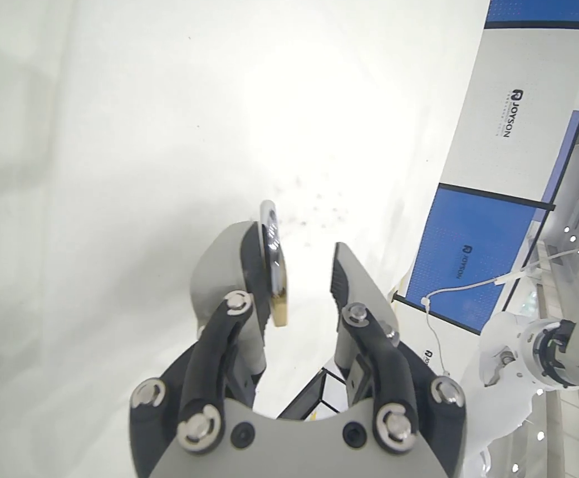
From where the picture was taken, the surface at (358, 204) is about 0.26 meters away.
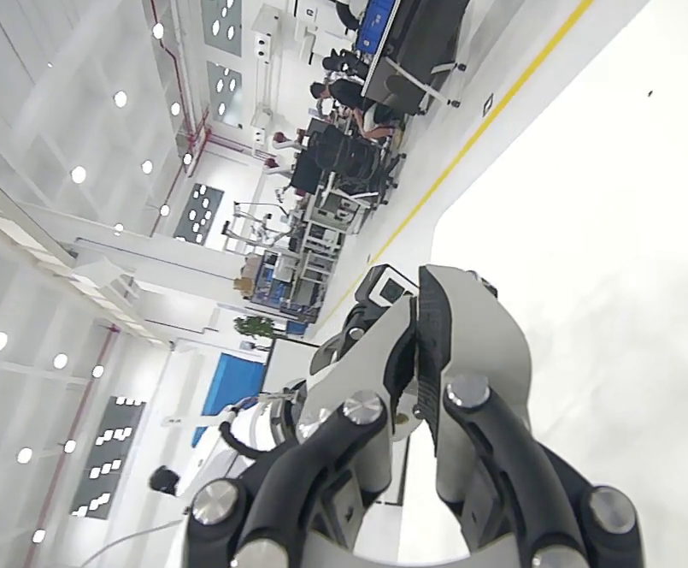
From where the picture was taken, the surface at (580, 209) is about 0.33 meters away.
